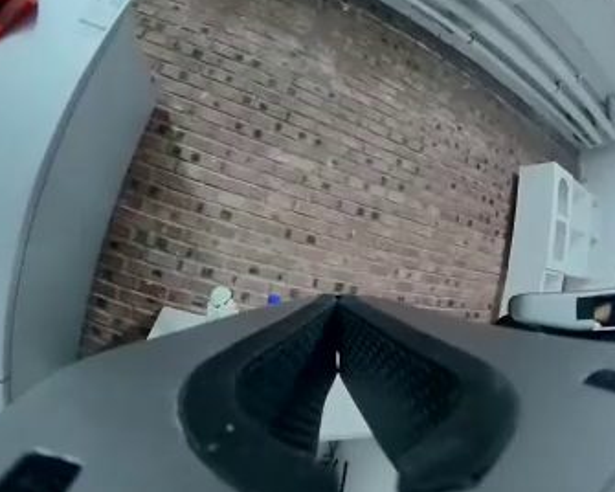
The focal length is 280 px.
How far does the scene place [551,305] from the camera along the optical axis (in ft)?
0.632

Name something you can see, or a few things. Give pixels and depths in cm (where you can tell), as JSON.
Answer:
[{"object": "red tag", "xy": [8, 10]}, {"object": "grey fridge", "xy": [11, 190]}, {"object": "brick wall", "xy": [325, 171], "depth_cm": 118.3}]

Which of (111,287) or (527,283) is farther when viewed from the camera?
(527,283)

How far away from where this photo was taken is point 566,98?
139.1 cm

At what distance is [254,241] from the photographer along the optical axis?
112.8 cm

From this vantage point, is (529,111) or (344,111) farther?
(529,111)

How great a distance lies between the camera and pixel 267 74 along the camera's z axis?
1037 millimetres

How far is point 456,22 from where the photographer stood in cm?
113.2

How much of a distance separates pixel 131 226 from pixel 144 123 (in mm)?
385

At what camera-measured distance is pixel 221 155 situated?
1.037 meters

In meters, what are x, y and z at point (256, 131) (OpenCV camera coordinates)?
(-0.219, -0.462, 1.063)

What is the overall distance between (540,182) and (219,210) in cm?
186.4

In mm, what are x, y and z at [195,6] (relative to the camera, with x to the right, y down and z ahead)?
(-533, -1017, 885)

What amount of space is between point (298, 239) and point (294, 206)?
0.140 metres

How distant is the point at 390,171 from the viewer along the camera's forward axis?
4.221ft

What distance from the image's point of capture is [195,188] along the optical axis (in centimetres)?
102.7

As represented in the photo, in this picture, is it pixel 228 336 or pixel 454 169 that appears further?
pixel 454 169

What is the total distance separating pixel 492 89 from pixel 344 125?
1.309 metres
